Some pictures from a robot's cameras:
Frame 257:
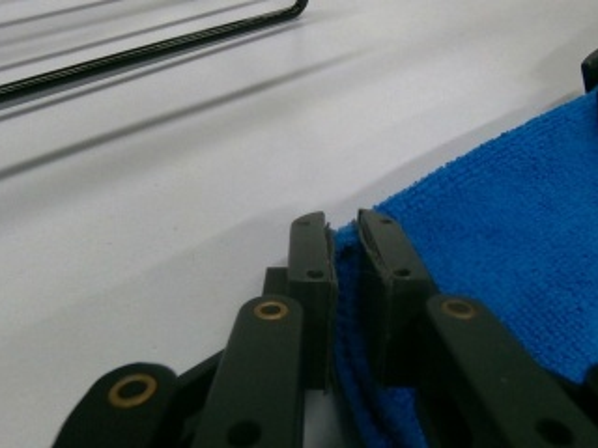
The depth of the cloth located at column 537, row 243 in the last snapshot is 103 mm.
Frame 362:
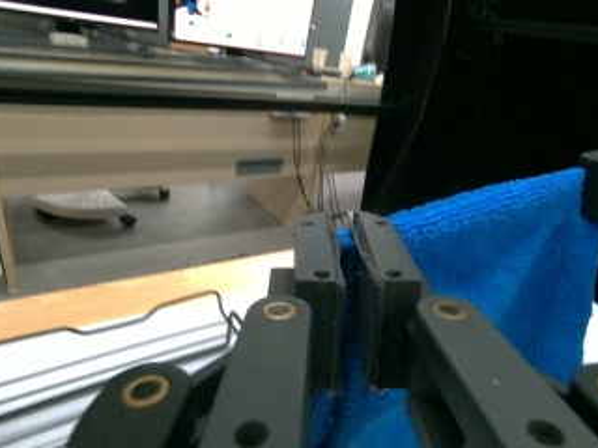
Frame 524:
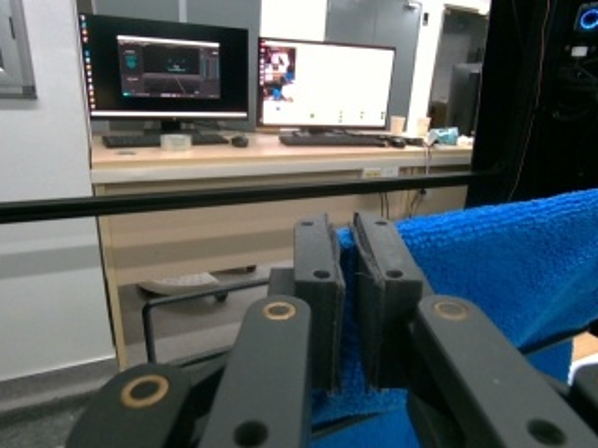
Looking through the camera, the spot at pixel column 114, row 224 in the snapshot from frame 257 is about 107 mm away.
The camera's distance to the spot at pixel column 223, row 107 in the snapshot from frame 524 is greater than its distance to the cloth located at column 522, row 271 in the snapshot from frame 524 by 1470 mm.
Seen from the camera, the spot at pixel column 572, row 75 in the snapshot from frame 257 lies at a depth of 173 mm.
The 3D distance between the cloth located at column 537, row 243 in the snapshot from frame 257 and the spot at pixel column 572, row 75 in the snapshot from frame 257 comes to 113 mm.
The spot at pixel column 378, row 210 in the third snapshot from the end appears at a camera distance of 101 mm.
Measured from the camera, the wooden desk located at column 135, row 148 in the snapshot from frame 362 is 1330 mm away.
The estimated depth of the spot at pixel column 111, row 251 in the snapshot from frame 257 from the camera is 103 mm.
